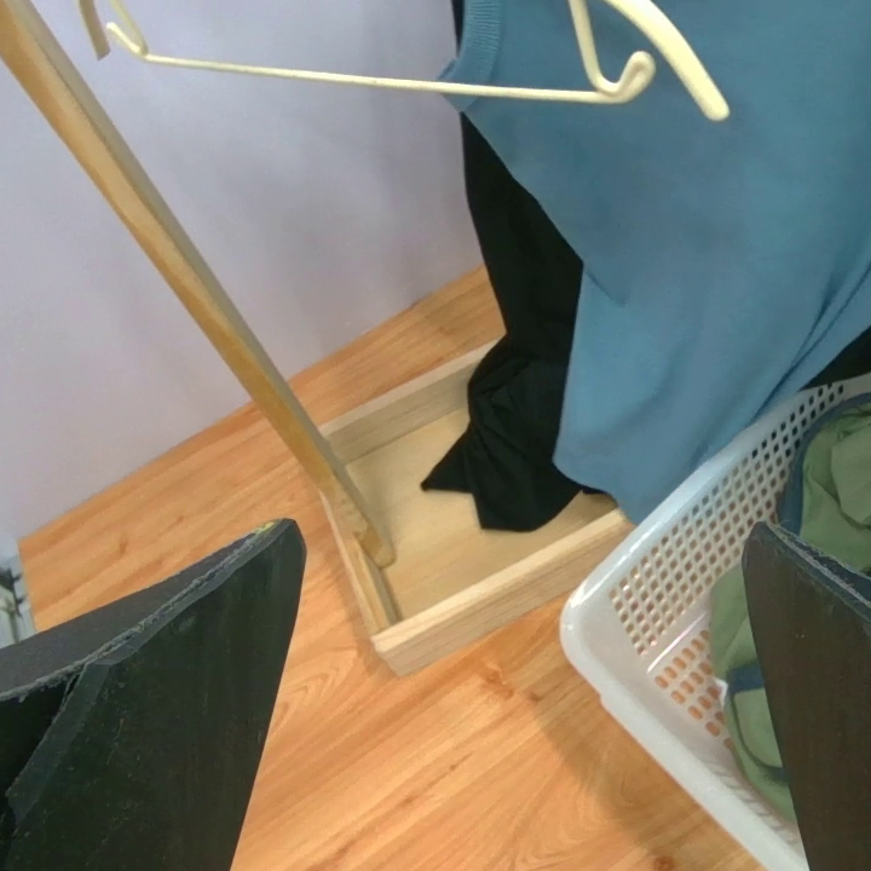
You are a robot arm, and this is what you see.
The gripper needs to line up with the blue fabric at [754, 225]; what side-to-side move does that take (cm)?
11.2 centimeters to the right.
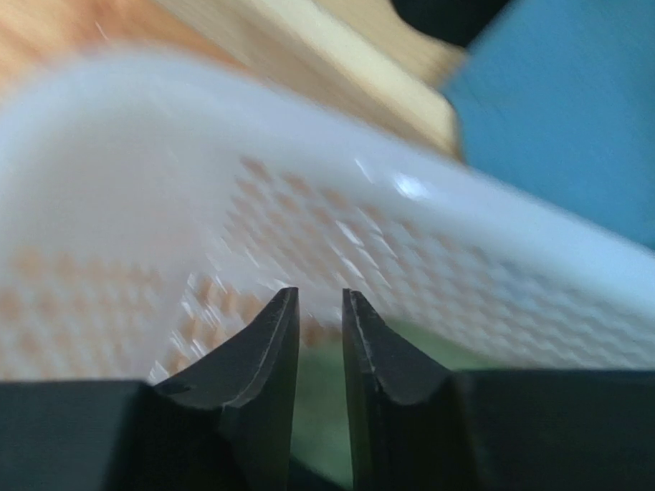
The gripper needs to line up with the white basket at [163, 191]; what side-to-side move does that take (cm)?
4.2 centimeters to the left.
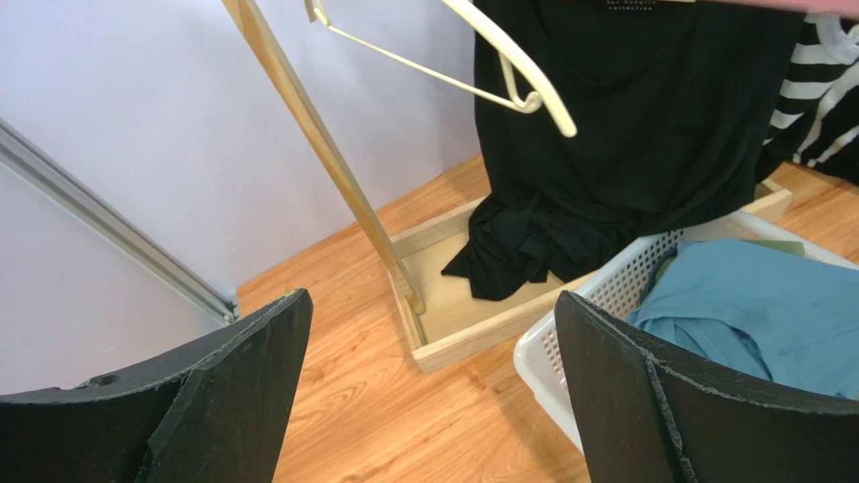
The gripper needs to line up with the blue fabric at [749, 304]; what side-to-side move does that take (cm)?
31.7 centimeters to the right.
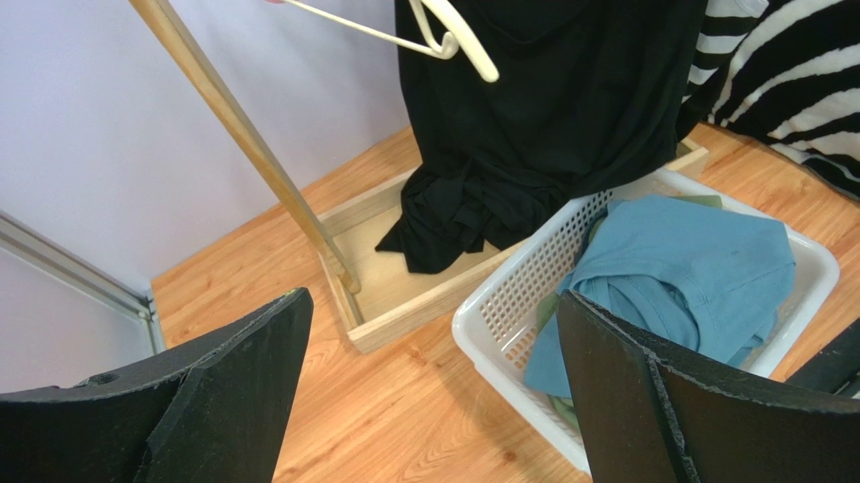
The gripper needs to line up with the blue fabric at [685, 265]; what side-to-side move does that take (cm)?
25.1 centimeters to the right.
